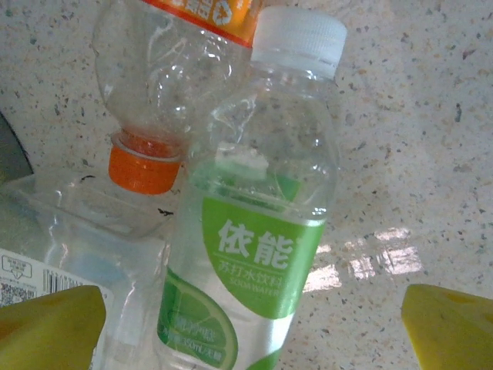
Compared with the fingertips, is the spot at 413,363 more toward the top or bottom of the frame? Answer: Bottom.
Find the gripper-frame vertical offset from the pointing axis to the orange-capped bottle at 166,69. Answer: 63mm up.
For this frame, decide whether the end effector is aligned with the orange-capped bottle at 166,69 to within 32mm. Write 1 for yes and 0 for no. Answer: 0
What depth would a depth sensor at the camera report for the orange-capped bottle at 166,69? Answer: 98mm.
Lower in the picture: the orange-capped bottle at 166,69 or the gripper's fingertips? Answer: The gripper's fingertips.
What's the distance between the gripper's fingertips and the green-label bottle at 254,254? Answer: 17mm.
